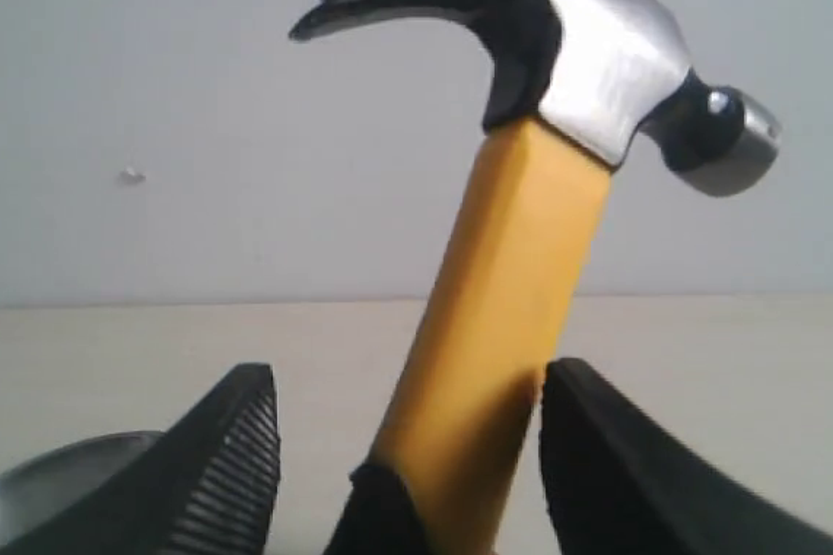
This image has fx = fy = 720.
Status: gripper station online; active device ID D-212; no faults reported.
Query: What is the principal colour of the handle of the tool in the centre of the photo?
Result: The handle is principally yellow-orange.
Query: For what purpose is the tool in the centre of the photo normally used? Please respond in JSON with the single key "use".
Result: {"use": "driving in and pulling out nails"}
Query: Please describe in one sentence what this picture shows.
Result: The picture shows a claw hammer positioned between two dark gripper fingers, with a pale surface and a plain light-grey wall behind it and part of a grey, rounded object at the lower left.
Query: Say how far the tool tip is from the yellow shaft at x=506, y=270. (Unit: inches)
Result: 1.2 inches
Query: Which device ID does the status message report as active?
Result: The active device ID is D-212.
